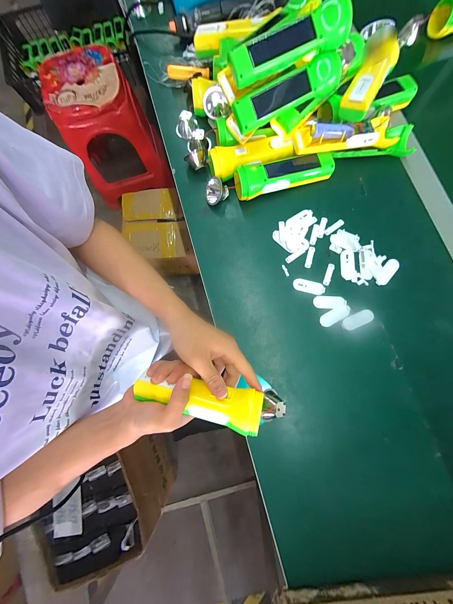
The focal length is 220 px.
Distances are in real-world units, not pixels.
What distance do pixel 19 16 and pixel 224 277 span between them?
5.853 ft

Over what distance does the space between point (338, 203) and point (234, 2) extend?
0.467 meters

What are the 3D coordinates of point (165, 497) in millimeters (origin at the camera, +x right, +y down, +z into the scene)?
(-227, 733, 824)

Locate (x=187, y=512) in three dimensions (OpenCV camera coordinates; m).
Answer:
(-0.175, 0.940, 0.982)

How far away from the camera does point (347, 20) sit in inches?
11.35

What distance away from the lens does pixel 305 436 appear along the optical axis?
12.58 inches

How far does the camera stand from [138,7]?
1.588 ft

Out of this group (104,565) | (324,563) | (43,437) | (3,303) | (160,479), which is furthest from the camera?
(160,479)

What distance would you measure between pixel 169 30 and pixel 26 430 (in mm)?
749

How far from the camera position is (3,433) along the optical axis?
0.208 m

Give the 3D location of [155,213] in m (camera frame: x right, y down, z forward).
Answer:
(-0.306, -0.382, 0.948)

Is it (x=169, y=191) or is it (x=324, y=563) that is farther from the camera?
(x=169, y=191)

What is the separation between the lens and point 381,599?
0.856 feet

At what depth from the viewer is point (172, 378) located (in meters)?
0.281

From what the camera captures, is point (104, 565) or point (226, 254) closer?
point (226, 254)

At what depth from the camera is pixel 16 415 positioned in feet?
0.711

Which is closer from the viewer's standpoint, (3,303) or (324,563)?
(3,303)

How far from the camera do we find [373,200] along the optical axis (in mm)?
383

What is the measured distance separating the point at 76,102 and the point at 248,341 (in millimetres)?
1141

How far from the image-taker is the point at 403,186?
0.379 metres

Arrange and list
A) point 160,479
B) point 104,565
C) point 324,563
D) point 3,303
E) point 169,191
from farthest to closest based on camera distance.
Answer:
point 169,191
point 160,479
point 104,565
point 324,563
point 3,303

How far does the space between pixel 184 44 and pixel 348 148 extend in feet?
1.416

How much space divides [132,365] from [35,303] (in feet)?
0.674
